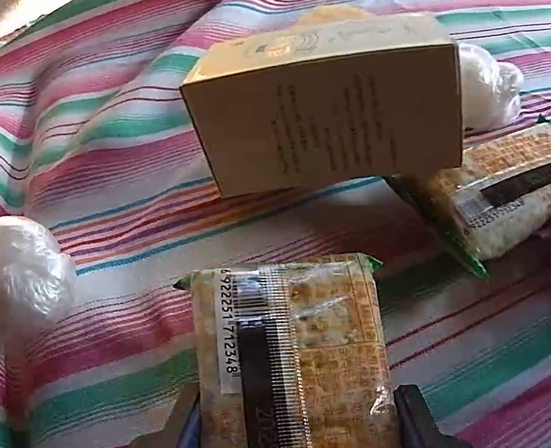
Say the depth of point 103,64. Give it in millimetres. 287 mm.
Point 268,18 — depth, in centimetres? 31.5 cm.
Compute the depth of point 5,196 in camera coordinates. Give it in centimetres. 22.5 cm.
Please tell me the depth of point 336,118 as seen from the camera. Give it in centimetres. 16.2 cm.
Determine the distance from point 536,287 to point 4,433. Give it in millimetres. 208 mm.
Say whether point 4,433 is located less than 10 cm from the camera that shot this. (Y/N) N.
